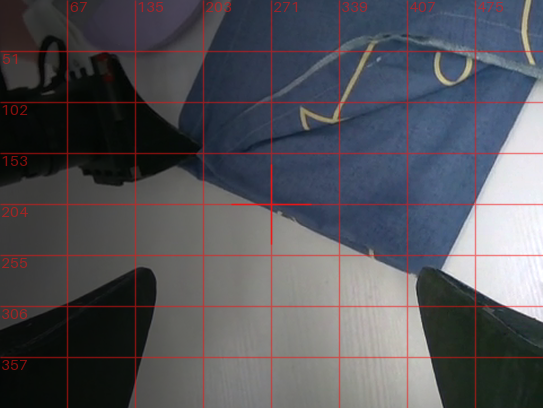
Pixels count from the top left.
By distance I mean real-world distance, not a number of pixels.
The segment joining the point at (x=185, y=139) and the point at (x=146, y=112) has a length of 4.8 cm.
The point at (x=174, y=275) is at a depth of 43.3 cm.
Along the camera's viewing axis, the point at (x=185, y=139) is 41.4 cm out.
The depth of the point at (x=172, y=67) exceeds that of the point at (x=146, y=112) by 8.0 cm.
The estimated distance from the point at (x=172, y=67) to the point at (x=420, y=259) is 30.7 cm.
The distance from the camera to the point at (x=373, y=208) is 36.0 cm.
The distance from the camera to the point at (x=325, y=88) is 38.7 cm.
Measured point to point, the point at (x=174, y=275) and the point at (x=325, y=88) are 22.5 cm apart.
